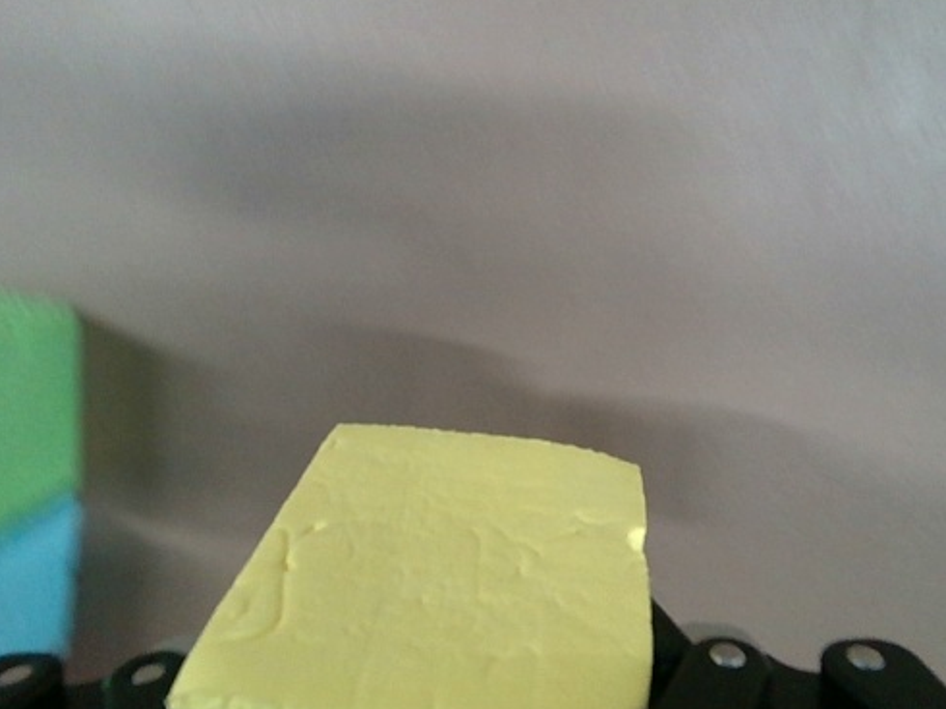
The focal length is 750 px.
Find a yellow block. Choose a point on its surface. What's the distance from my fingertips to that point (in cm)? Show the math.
Where the fingertips would meet: pixel (468, 570), depth ≈ 16.4 cm
Yellow block: pixel (443, 595), depth ≈ 10.0 cm
Forward = object depth - fingertip depth = 10.0 - 16.4 = -6.4 cm
Right of the fingertips ≈ 0.1 cm
Down from the fingertips ≈ -2.0 cm
Distance = sqrt(forward^2 + right^2 + down^2) = sqrt((-6.4)^2 + 0.1^2 + (-2.0)^2) = 6.7 cm
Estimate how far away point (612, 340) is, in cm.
20.2
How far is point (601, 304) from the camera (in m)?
0.200
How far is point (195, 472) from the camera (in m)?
0.235
